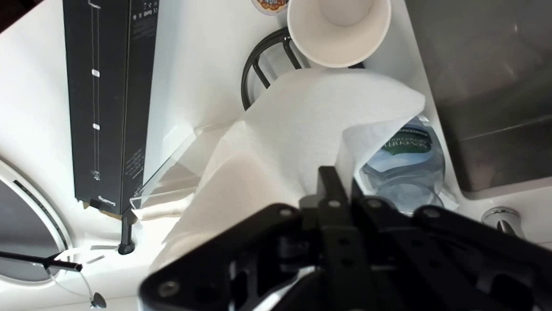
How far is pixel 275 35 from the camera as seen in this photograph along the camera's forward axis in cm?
43.4

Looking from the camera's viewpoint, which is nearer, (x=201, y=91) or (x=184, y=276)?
(x=184, y=276)

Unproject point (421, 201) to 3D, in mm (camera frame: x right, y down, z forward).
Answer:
(133, 42, 318)

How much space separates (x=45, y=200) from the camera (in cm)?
71.8

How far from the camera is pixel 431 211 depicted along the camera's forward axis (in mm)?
122

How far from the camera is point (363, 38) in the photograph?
1.196 feet

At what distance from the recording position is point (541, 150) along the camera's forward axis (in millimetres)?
558

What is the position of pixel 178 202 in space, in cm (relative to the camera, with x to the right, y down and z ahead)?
(-10.7, 5.1, 37.6)

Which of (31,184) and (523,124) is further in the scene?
(31,184)

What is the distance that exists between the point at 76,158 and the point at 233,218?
0.473 metres

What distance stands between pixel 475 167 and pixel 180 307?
0.618 m

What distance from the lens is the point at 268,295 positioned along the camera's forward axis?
0.374 feet

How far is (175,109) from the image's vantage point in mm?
535

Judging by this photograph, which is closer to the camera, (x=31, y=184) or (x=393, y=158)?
(x=393, y=158)

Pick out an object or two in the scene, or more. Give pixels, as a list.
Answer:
- tissue (308, 121)

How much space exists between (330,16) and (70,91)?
361mm

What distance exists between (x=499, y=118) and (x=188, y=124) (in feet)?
1.765

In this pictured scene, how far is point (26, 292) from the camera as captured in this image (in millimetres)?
975
